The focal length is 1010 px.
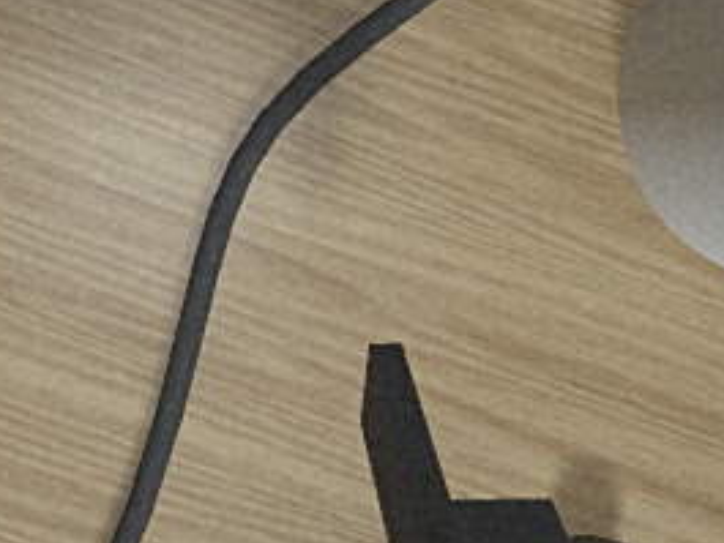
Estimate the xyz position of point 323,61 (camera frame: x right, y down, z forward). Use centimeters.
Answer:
(-0.7, -4.0, 19.5)

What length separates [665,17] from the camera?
20.0cm

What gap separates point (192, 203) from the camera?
0.20 meters

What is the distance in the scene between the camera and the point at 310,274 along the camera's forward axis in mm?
205

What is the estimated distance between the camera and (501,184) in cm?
21.1

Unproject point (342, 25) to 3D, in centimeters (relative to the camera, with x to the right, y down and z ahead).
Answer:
(-0.4, -4.8, 20.0)

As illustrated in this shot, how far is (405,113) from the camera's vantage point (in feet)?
0.67

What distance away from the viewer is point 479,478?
218 millimetres

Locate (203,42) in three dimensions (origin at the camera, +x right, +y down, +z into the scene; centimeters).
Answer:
(-3.1, -4.5, 19.4)

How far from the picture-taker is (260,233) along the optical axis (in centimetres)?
20.1

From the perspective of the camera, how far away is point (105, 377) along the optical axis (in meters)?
0.20

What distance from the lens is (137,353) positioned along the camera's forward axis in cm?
19.9
